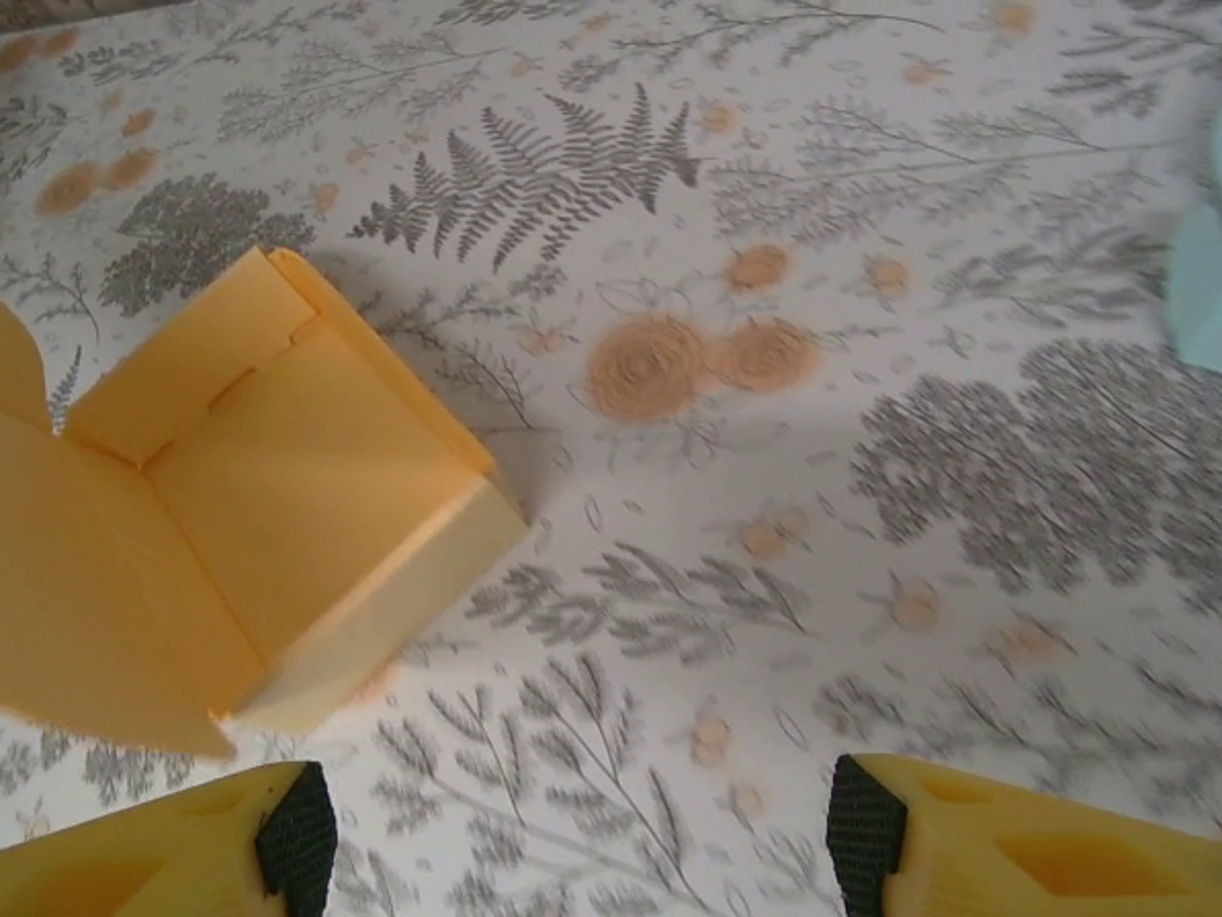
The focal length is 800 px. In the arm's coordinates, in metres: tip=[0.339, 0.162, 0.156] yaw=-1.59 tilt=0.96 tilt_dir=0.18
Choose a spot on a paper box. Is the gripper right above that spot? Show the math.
Paper box: at (220, 533)
Spot straight below the gripper: (727, 863)
Gap right in the image: about -0.179 m
Gap up in the image: about 0.121 m
Image right, in the arm's axes = (cos(yaw), sin(yaw)) = (cos(-1.59), sin(-1.59)) = (-0.019, -1.000)
Image up, in the arm's axes = (-sin(yaw), cos(yaw)) = (1.000, -0.019)
Move = gap right * image right + gap up * image up = -0.179 * (-0.019, -1.000) + 0.121 * (1.000, -0.019) = (0.124, 0.177) m
Target = tip + move = (0.339, 0.162) + (0.124, 0.177) = (0.463, 0.339) m
Length of the move = sqrt(0.124^2 + 0.177^2) = 0.216 m
Lined up (within 0.02 m)? 0.216 >= 0.02, so no
